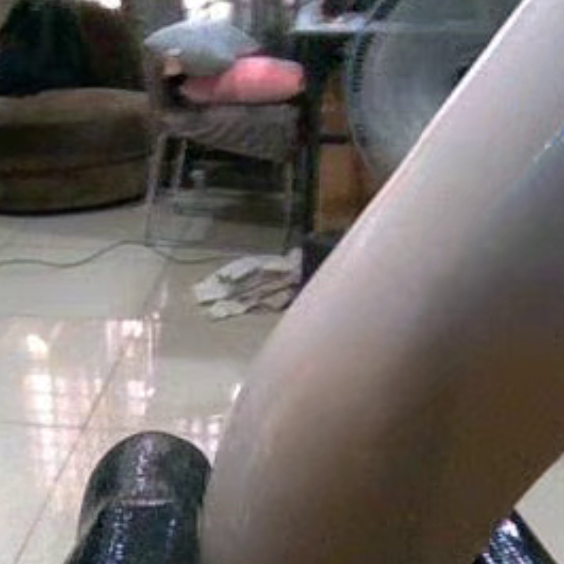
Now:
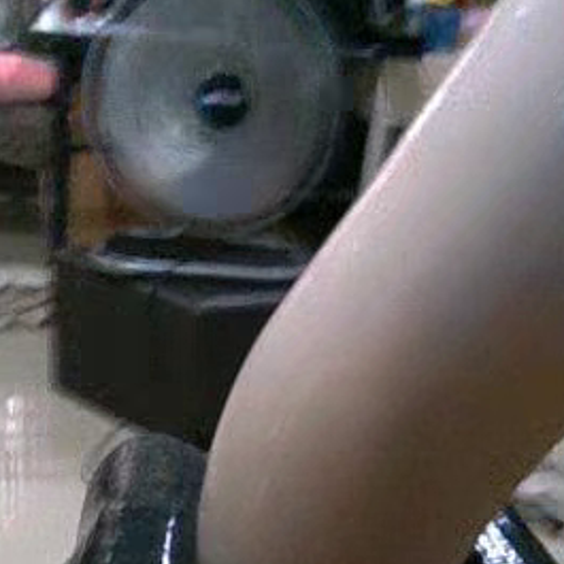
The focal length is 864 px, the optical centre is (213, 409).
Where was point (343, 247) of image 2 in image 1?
on the gripper
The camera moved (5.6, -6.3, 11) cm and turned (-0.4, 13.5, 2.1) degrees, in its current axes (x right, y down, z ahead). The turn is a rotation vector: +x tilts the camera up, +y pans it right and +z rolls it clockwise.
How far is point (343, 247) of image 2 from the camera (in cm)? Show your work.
Same point in image 1: it moves with the camera, so can't triangulate
Estimated depth ~ 6.3 cm
